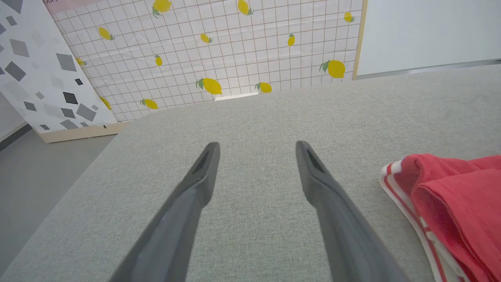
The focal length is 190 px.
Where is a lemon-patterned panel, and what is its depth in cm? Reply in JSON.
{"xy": [235, 47], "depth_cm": 83.1}
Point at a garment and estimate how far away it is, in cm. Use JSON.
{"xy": [457, 196], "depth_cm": 13.1}
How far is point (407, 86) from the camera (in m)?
0.351
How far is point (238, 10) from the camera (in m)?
0.747
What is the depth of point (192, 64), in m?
0.873
